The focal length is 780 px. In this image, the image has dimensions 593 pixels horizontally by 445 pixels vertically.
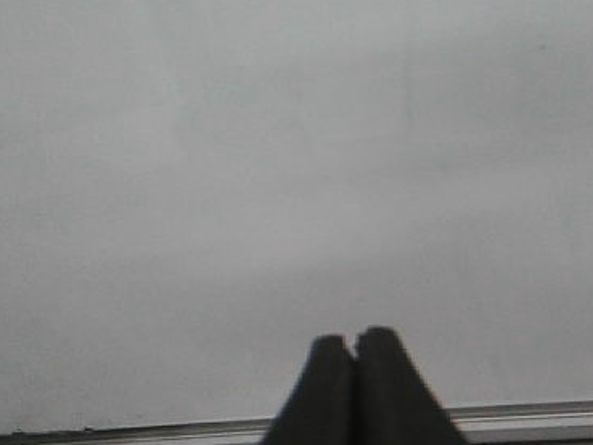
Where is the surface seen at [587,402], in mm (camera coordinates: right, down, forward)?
(108, 67, 289)

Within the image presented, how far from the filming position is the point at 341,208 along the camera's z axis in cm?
24.3

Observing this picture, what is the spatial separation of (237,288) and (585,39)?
0.14 metres

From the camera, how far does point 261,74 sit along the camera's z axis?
0.701ft

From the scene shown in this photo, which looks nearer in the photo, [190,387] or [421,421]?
[421,421]

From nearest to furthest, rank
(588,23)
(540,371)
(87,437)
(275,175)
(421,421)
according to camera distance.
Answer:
(421,421), (588,23), (275,175), (540,371), (87,437)

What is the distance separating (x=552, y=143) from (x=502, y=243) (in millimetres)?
40

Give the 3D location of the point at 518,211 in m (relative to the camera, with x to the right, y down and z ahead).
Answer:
(0.067, -0.003, 0.233)

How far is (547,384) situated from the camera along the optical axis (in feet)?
0.94

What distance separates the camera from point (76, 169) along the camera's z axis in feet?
0.81

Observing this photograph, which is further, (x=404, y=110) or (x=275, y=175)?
(x=275, y=175)

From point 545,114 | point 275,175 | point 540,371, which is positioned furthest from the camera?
point 540,371

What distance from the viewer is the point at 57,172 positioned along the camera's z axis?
0.821 feet

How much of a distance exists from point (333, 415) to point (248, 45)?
0.14 m

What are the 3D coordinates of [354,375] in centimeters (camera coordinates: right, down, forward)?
(0.7, 1.9, 9.9)

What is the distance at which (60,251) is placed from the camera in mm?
274

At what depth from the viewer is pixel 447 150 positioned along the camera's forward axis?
22.2cm

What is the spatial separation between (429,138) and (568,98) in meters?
0.04

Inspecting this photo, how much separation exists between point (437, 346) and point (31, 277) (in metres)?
0.14

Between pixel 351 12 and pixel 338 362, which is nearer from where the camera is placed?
pixel 338 362

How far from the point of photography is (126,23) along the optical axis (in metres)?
0.21

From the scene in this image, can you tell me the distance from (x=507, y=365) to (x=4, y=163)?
182 mm

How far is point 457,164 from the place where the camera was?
225 mm
